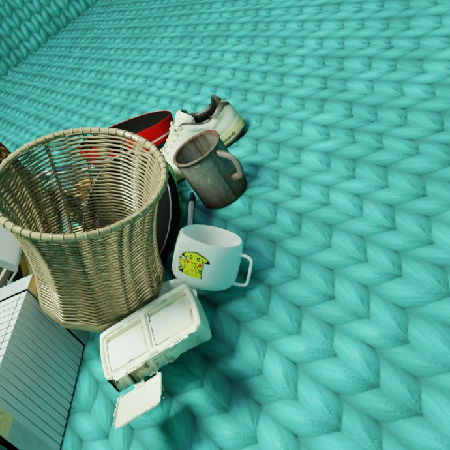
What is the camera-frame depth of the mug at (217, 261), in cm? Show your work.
Edges: (172, 261), (252, 261)
Physical size parallel to the image plane ≈ 11.3 cm
Size in pixels = 252 - 172 = 80 px
Focal length ≈ 600 px
Distance = focal length · physical size / size in pixels = 600 · 11.3 / 80 = 84.8 cm
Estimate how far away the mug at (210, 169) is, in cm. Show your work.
Edges: (188, 138), (234, 201)
Physical size parallel to the image plane ≈ 13.1 cm
Size in pixels = √((234 - 188)² + (201 - 138)²) = 78 px
Distance = focal length · physical size / size in pixels = 600 · 13.1 / 78 = 100.8 cm
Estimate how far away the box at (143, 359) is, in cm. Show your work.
Edges: (175, 280), (116, 428)
Physical size parallel to the image plane ≈ 19.4 cm
Size in pixels = √((175 - 116)² + (428 - 280)²) = 159 px
Distance = focal length · physical size / size in pixels = 600 · 19.4 / 159 = 73.2 cm
